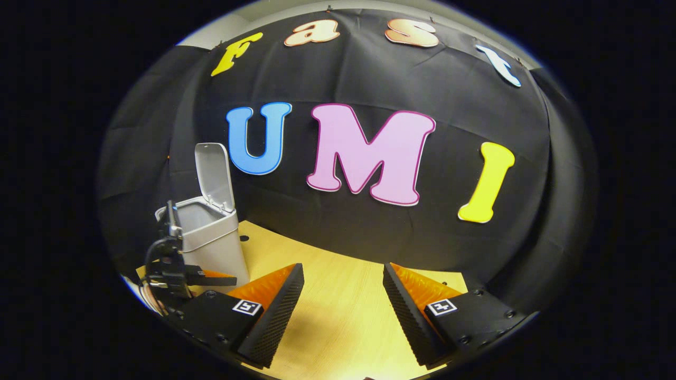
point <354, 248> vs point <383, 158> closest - Point <383, 158>.
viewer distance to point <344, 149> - 46.2 cm.
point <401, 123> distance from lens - 39.0 cm.
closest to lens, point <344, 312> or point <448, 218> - Point <344, 312>.
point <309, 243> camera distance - 65.8 cm.
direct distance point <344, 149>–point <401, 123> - 18.2 cm.
